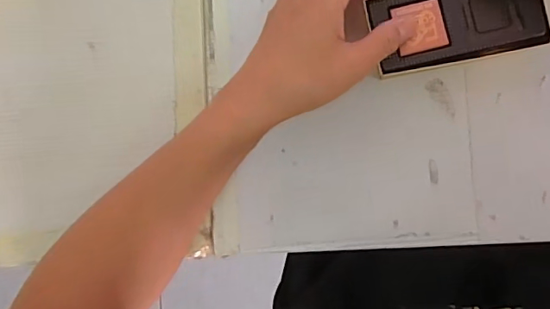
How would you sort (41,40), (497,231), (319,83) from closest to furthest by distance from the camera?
(319,83), (497,231), (41,40)

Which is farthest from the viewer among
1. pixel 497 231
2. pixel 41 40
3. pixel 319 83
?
pixel 41 40

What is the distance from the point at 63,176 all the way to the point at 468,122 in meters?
0.308

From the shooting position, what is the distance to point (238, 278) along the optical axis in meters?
1.277

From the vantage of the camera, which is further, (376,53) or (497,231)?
(497,231)

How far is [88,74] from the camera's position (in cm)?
38.8

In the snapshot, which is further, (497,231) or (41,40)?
(41,40)

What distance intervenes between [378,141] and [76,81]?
0.770ft

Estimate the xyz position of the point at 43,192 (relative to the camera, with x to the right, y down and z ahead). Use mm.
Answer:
(-175, 27, 403)

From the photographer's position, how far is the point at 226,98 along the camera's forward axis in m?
0.300

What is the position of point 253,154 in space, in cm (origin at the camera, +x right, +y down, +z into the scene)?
(-1.4, -0.1, 36.4)

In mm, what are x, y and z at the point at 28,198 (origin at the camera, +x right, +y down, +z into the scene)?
(-188, 32, 407)

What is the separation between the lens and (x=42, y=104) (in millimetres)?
397

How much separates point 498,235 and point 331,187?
0.122m

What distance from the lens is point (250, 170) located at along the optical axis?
0.365 meters

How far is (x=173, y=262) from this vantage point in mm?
356

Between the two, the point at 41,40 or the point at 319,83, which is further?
the point at 41,40

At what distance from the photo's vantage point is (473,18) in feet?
1.011

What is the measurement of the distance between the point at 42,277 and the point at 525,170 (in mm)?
326

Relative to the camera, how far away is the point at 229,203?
0.371 meters

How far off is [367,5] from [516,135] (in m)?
0.142

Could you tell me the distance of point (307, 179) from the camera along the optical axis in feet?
1.192

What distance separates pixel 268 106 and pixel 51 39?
20.5 centimetres
